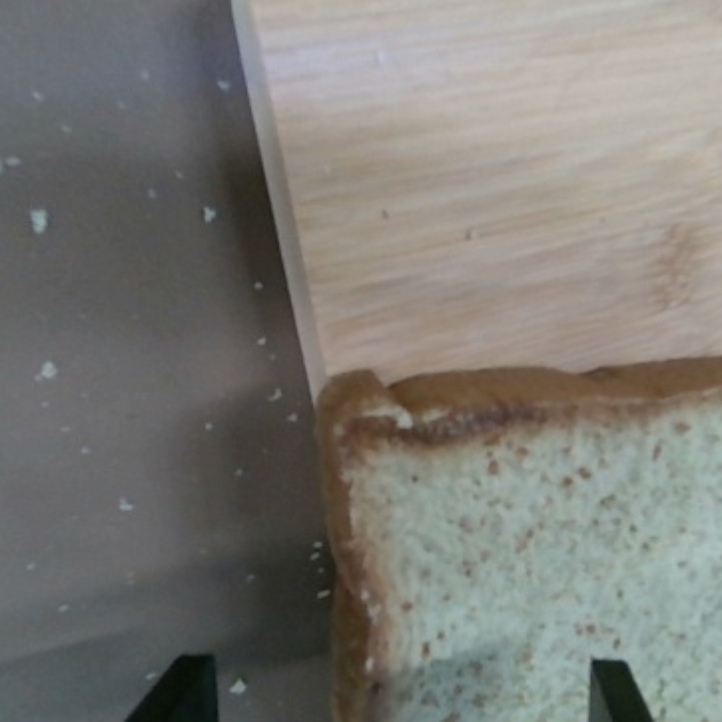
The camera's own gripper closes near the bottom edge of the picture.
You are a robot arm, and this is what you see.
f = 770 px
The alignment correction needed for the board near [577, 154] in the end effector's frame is 3.3 cm right and 11.0 cm up.
